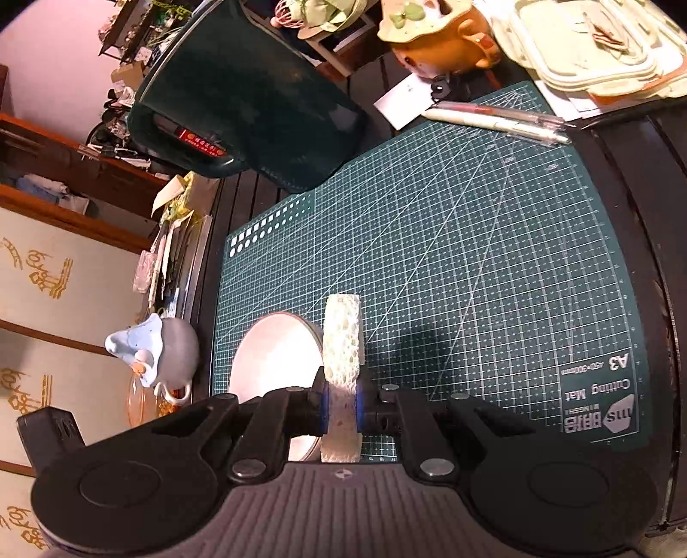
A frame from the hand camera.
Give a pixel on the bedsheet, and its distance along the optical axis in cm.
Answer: I can't find the bedsheet in this picture.
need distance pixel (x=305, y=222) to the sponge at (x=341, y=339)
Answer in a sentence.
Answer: I'd say 24.0 cm.
